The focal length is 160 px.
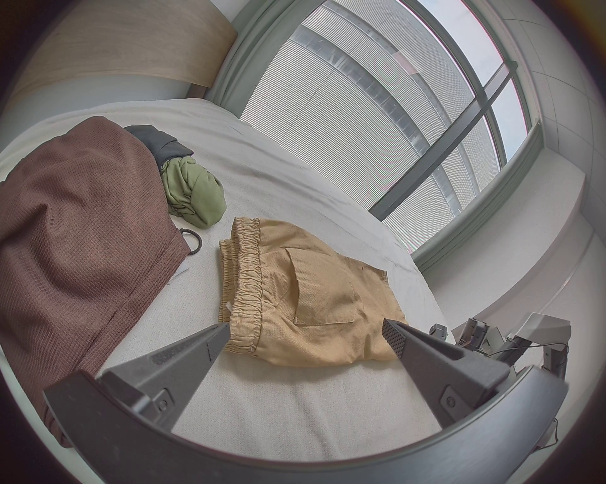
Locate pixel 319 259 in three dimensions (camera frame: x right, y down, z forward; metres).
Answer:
(0.026, 0.026, 0.254)

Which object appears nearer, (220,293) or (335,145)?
(220,293)

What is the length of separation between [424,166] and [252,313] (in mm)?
1603

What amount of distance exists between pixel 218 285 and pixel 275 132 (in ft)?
3.778

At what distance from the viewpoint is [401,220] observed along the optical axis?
1417 millimetres

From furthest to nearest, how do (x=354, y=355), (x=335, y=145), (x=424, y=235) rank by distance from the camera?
(x=424, y=235) > (x=335, y=145) > (x=354, y=355)

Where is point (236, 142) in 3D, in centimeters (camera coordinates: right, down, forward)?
(-23.3, -35.4, 49.7)

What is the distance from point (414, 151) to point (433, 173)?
0.865 ft

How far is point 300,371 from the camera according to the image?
0.545 feet

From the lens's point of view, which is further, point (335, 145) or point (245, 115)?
point (335, 145)

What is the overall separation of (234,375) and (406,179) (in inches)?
63.51

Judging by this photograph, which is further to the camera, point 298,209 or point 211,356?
point 298,209

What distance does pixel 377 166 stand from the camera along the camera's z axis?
1195 mm

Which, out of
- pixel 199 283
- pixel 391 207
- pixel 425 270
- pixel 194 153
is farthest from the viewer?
pixel 425 270

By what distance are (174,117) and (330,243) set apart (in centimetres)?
62.2

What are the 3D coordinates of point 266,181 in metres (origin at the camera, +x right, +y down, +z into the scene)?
(-0.100, -0.166, 0.425)

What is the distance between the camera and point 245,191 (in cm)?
33.8

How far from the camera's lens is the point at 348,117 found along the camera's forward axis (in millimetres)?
950

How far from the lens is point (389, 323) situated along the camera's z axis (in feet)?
0.284

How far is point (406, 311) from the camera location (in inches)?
17.86

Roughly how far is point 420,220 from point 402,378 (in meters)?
1.603

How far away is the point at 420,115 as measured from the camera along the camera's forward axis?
91.0 cm

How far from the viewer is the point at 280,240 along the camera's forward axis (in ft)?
0.751
